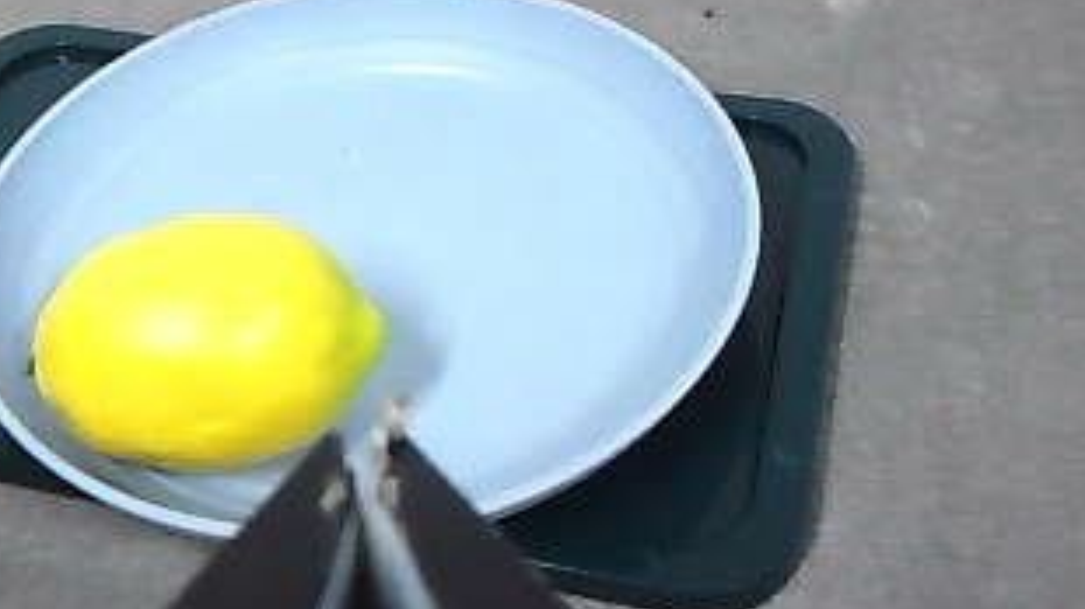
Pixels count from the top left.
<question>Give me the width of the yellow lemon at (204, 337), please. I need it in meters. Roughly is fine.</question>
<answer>0.08 meters.</answer>
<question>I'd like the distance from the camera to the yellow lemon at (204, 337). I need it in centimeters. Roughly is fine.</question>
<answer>34 centimeters.</answer>
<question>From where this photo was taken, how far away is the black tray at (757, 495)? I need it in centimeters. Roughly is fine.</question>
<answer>35 centimeters.</answer>
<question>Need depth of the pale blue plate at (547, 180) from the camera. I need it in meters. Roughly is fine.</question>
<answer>0.42 meters.</answer>
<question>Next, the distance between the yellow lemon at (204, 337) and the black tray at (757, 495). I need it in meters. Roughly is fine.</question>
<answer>0.13 meters.</answer>
